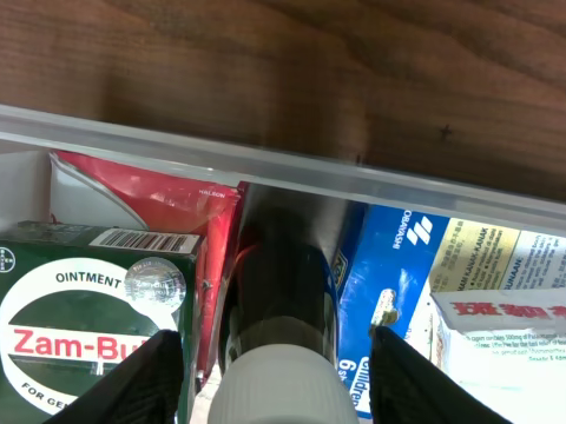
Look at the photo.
Q1. Tell me: point (504, 169) or point (123, 388), which is nearer the camera? Use a full sentence.
A1. Between point (504, 169) and point (123, 388), the one more in the foreground is point (123, 388).

Q2. Depth reading at point (464, 204)? A rough figure will do. Tell me briefly.
A2. By my estimate, point (464, 204) is 14 centimetres from the camera.

Q3. please estimate depth for point (402, 267)
A rough figure will do. Use a full sentence.
A3. Seen from the camera, point (402, 267) lies at a depth of 15 centimetres.

Q4. Does point (146, 205) lie beyond 5.6 centimetres of the camera? Reply YES or NO.
A4. YES

Q5. What's the straight distance from point (214, 196) over to point (127, 247)? A rough figure will do. Tell me briefly.
A5. Point (214, 196) and point (127, 247) are 3 centimetres apart.

Q6. Compare point (127, 247) with point (214, 196): which one is closer to the camera? Use a full sentence.
A6. Of the two, point (127, 247) and point (214, 196), the one nearest the camera is point (127, 247).

